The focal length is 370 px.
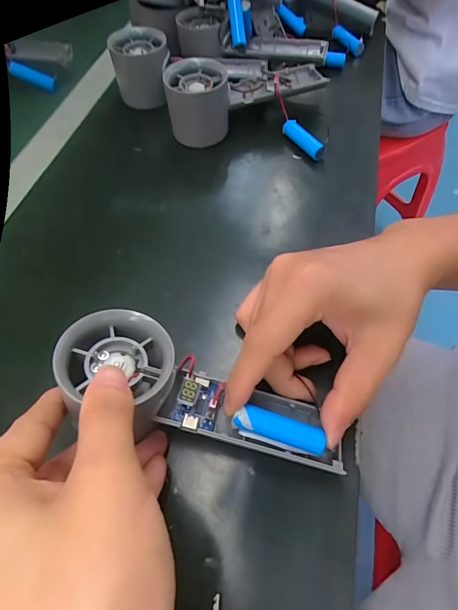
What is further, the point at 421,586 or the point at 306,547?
the point at 421,586

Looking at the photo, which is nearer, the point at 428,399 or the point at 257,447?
the point at 257,447

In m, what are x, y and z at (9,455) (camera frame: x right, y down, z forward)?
(-0.088, 0.060, 0.149)

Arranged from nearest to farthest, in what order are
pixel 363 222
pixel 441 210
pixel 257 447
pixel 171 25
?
1. pixel 257 447
2. pixel 363 222
3. pixel 171 25
4. pixel 441 210

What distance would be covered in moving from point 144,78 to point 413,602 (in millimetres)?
543

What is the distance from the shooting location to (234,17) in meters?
0.369

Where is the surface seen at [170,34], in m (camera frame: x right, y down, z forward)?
(-0.061, -0.279, 0.380)

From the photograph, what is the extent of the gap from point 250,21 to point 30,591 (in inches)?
18.54

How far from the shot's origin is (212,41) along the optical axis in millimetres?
368

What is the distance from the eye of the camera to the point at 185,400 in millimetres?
196

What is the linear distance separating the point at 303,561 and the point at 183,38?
45.8cm

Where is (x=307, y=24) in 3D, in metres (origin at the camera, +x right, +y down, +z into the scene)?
(0.096, -0.341, 0.449)

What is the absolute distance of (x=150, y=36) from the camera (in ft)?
1.168

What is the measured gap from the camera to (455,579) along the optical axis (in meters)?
0.320

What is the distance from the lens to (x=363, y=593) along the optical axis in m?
0.382

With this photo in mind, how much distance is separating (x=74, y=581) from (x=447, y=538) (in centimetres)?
36.7

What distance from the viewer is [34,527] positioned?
0.112 metres

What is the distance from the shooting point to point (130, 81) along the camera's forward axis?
0.357 metres

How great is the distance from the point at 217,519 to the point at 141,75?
1.206 feet

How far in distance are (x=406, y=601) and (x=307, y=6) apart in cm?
63.2

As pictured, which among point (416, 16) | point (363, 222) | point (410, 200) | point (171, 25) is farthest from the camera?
point (410, 200)

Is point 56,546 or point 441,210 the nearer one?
point 56,546

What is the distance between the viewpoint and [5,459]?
14.5 centimetres
